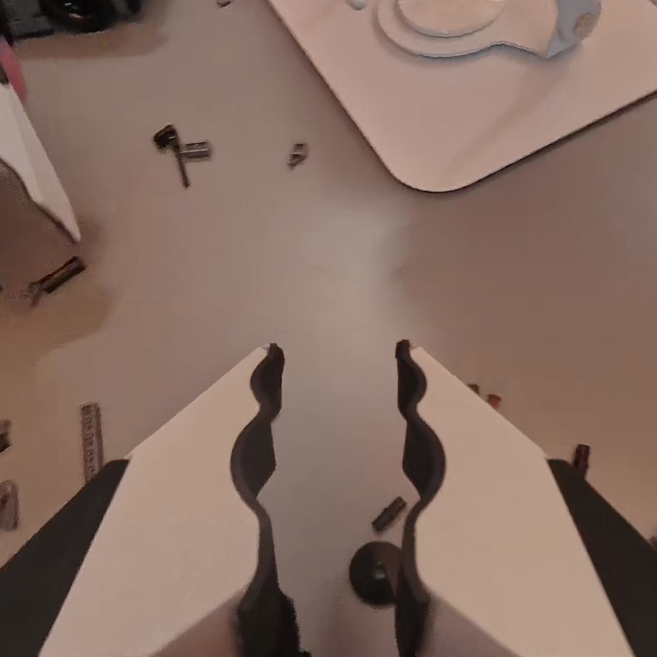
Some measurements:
Does the point at <528, 301> lie farther from the camera than the point at <427, 82>? (yes/no) no
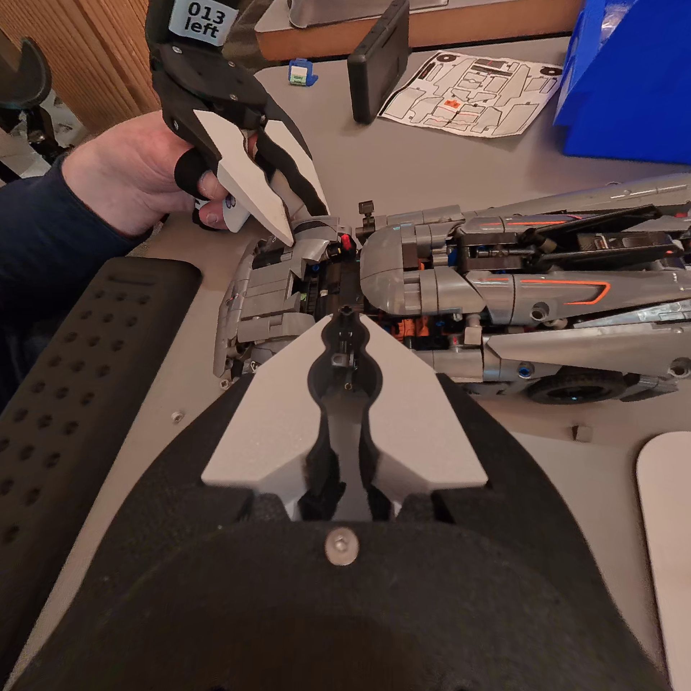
Does the point at <576, 325> lie farther from the camera than the point at <578, 127>? (yes/no) no
